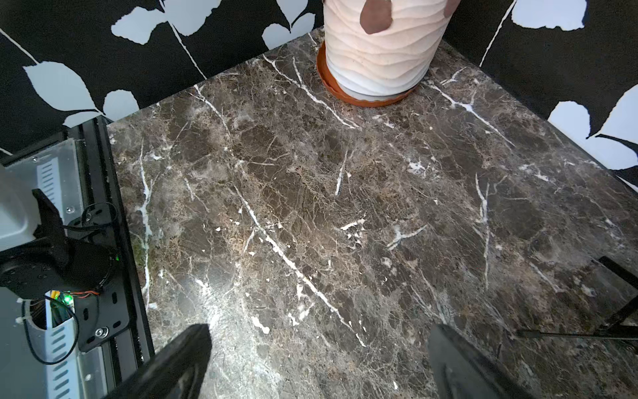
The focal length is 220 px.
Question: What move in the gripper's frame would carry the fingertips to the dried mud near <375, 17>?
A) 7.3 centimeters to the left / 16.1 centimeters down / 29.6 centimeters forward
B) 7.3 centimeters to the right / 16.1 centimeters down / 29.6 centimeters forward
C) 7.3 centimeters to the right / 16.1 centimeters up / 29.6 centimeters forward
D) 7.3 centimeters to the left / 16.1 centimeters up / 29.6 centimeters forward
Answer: C

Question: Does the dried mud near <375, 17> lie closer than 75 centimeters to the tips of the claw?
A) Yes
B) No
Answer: A

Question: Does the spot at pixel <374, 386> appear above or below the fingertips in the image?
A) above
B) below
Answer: B

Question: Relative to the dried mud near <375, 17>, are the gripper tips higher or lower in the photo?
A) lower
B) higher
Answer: A

